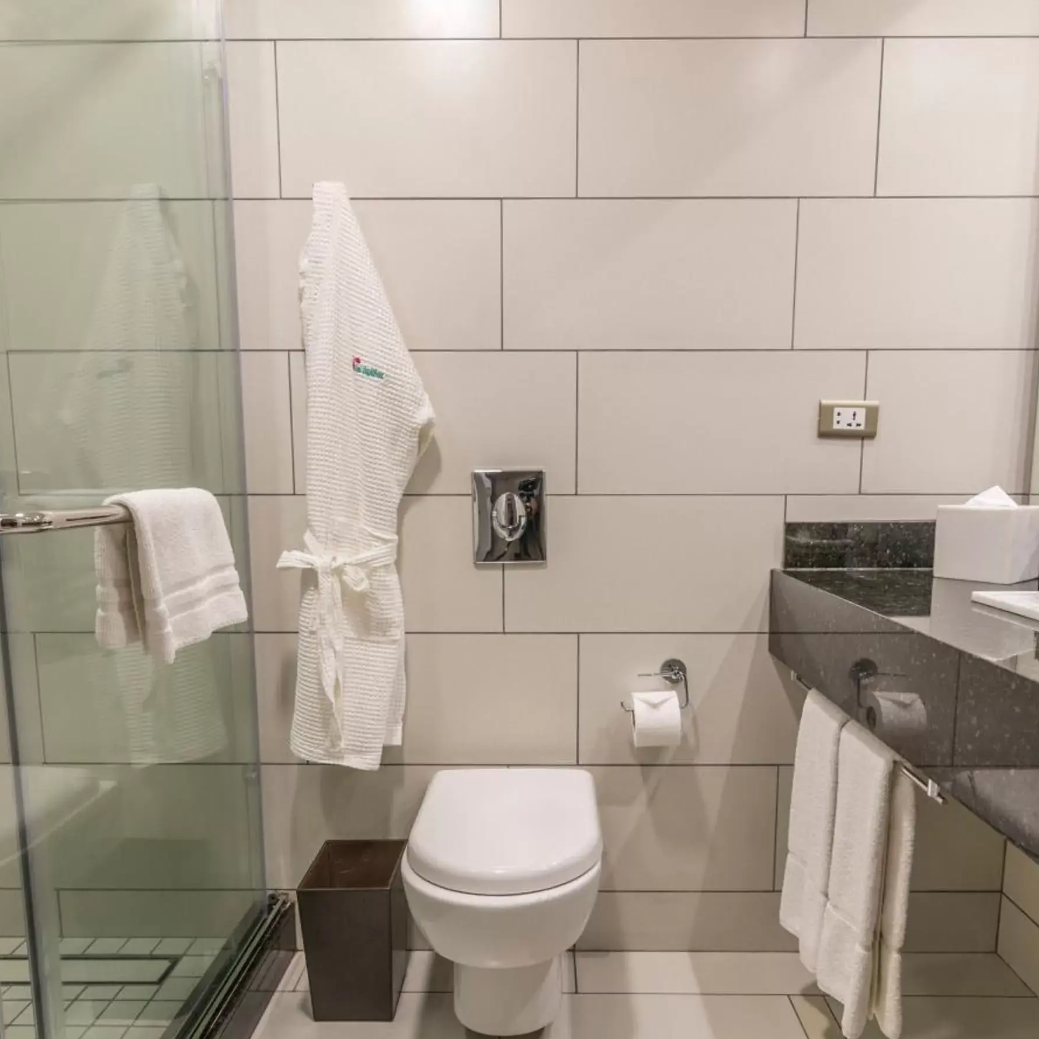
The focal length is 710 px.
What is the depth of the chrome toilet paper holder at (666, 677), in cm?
169.0
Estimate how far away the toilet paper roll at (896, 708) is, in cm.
106.6
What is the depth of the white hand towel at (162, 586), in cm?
112.1
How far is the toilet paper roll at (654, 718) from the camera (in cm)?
158.8
